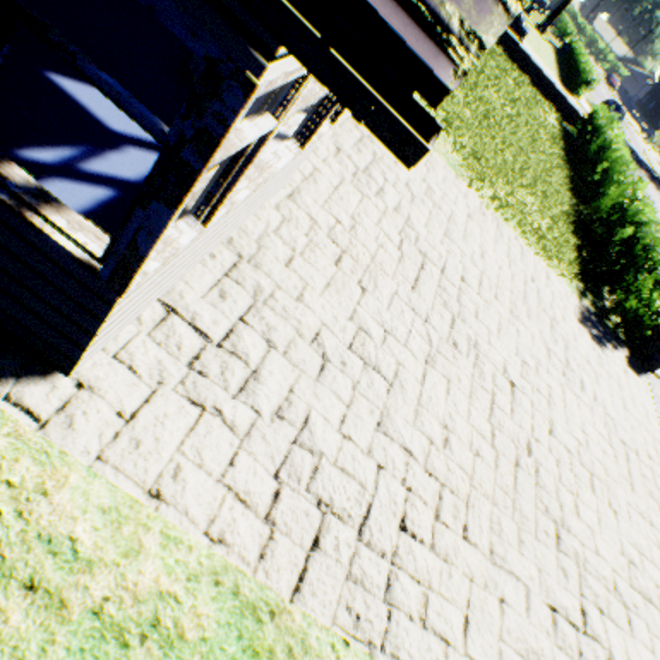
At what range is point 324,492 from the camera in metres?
4.73

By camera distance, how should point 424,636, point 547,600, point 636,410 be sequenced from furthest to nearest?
point 636,410
point 547,600
point 424,636

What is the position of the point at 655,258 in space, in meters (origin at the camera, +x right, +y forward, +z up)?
(8.56, 13.61, 1.87)

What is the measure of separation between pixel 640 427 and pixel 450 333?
547cm

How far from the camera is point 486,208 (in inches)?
466

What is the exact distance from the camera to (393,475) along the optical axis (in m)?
5.36

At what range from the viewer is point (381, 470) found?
5297 millimetres

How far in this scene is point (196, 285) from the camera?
17.3 ft

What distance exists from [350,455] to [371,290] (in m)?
2.56

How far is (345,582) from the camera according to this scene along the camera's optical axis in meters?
4.34

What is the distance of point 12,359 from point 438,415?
4.28 metres

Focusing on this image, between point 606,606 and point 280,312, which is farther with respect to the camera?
point 606,606

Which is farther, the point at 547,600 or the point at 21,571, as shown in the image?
the point at 547,600

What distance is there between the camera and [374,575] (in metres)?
4.54

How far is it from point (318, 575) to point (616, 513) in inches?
221

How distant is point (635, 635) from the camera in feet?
20.5

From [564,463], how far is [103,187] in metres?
6.74

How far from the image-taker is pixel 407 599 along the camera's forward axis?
4588 mm

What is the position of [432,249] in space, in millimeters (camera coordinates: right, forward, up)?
(1726, 8937, 1308)

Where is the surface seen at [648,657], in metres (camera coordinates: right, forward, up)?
(3.88, 6.15, -3.99)

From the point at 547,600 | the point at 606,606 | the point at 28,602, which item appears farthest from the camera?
the point at 606,606

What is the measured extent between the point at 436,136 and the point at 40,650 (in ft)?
10.6
